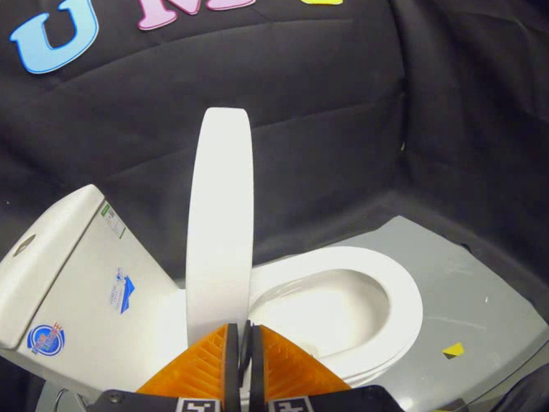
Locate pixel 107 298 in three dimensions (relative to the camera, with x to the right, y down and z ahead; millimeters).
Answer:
(-223, 143, 295)

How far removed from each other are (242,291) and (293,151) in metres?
0.765

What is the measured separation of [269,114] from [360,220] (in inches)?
24.69

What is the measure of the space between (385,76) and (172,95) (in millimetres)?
700

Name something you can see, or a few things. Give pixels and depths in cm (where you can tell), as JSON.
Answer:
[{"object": "glossy white plastic toilet lid", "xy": [219, 224], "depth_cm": 13.3}, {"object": "black cloth wall", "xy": [367, 116], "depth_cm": 85.3}, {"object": "small yellow scrap", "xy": [453, 349]}, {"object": "boxy white ceramic cistern", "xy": [70, 290], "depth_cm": 23.1}, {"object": "white oval toilet seat", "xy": [393, 306]}, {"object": "little square black-and-white marker tag", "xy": [196, 409], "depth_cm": 5.4}]

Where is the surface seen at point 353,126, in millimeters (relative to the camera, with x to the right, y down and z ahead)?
(274, -309, 861)

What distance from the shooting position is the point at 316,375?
0.084 metres

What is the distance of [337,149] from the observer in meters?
0.889

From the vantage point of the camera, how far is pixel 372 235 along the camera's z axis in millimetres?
998

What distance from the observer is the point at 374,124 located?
879 millimetres

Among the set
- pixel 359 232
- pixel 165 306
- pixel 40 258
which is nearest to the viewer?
pixel 40 258

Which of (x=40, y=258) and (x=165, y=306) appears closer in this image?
(x=40, y=258)

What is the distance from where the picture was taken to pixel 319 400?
62 millimetres

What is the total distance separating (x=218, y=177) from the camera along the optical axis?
0.139m

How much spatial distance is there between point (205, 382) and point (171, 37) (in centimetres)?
82.1

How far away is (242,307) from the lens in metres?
0.130

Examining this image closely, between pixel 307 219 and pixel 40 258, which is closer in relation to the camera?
pixel 40 258

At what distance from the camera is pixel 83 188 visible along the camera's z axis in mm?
373
